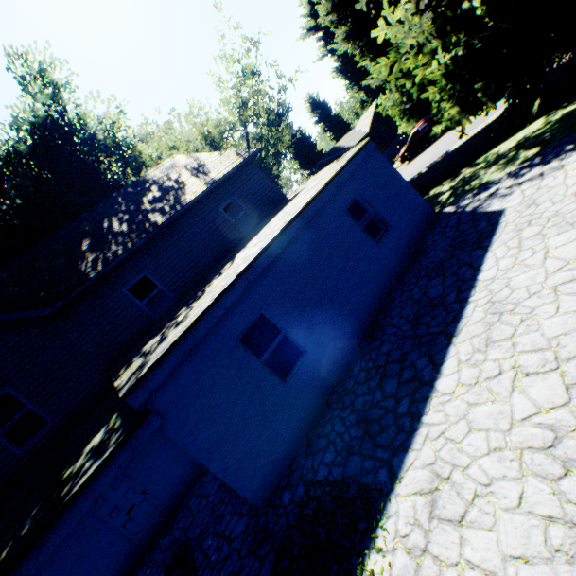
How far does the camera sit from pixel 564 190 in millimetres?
5856

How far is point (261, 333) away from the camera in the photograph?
723 cm

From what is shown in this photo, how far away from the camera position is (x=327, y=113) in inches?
2160

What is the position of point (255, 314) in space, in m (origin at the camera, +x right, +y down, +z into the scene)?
(-0.73, 0.60, 6.91)

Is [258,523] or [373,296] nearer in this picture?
[258,523]

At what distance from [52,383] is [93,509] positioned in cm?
378

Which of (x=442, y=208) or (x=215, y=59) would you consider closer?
(x=442, y=208)

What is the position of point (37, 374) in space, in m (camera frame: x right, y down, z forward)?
(-7.43, 2.55, 8.95)

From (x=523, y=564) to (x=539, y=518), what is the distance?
15.5 inches

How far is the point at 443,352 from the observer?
521 cm

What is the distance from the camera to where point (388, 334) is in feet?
23.2

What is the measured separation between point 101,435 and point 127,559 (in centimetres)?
547

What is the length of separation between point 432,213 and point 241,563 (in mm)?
10769

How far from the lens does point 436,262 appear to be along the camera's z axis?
25.6 ft

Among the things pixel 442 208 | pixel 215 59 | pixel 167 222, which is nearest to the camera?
pixel 442 208

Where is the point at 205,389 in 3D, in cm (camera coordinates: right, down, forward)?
(-165, 202, 608)

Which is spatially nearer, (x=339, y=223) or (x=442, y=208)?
(x=339, y=223)

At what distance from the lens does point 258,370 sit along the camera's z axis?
662 cm

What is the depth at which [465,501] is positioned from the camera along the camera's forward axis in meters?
3.29

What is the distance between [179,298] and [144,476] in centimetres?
571

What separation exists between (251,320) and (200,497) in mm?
5656

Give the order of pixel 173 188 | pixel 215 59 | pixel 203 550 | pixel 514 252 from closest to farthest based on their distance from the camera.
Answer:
pixel 514 252, pixel 203 550, pixel 173 188, pixel 215 59

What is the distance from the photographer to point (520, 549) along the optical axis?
2686 mm
